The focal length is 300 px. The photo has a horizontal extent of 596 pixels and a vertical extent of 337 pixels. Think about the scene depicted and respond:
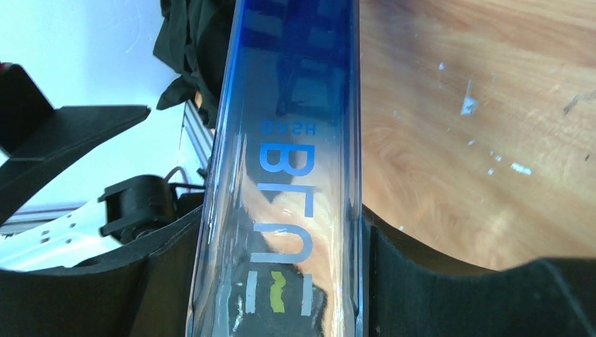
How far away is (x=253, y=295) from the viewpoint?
9.4cm

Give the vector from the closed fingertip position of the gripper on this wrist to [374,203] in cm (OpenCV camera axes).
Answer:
(6.3, 0.7, 6.8)

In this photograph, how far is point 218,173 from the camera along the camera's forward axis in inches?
4.40

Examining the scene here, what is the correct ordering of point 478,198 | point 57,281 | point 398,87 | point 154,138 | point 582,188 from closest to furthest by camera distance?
point 57,281 → point 582,188 → point 478,198 → point 398,87 → point 154,138

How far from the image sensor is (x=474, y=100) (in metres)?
0.158

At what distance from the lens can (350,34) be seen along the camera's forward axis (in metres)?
0.133

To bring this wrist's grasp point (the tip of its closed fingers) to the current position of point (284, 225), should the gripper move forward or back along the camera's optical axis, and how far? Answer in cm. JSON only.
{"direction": "back", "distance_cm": 4.5}

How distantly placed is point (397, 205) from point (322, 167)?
111 millimetres

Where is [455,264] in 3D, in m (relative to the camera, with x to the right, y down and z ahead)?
(0.038, 0.023, 0.071)

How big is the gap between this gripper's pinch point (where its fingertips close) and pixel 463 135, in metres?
0.105

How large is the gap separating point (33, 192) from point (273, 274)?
0.196m

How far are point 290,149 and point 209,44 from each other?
8.50 inches

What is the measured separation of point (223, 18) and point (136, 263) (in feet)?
0.916

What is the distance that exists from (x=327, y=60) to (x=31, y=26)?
558 millimetres

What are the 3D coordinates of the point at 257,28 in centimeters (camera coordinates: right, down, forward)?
(-1.6, -6.1, 13.2)

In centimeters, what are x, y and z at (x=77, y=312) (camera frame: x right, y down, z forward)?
(-3.8, 2.6, 5.3)

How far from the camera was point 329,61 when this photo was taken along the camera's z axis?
4.99 inches

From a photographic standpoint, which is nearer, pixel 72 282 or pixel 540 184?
pixel 72 282

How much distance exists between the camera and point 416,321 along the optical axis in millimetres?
64

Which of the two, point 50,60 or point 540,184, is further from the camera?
point 50,60

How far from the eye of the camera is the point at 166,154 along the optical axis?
2.301 ft

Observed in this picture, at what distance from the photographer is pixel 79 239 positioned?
1.102ft

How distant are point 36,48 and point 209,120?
335 millimetres

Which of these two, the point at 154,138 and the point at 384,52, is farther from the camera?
the point at 154,138

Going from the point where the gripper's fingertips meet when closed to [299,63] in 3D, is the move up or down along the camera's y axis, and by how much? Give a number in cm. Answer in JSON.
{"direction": "up", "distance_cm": 6.2}

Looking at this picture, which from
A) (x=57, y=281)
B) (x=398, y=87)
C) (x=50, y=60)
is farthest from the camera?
(x=50, y=60)

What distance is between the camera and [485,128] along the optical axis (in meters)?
0.154
